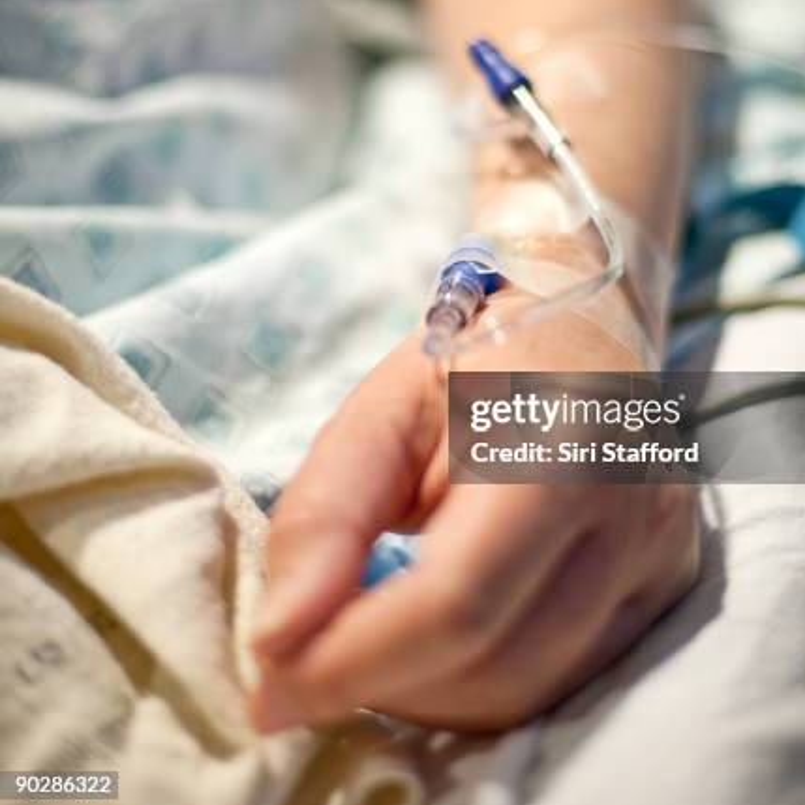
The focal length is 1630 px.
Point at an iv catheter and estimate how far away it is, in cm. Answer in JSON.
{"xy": [475, 250], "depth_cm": 36.6}
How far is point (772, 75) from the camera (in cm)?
50.9
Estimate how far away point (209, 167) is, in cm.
46.2
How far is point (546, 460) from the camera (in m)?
0.332
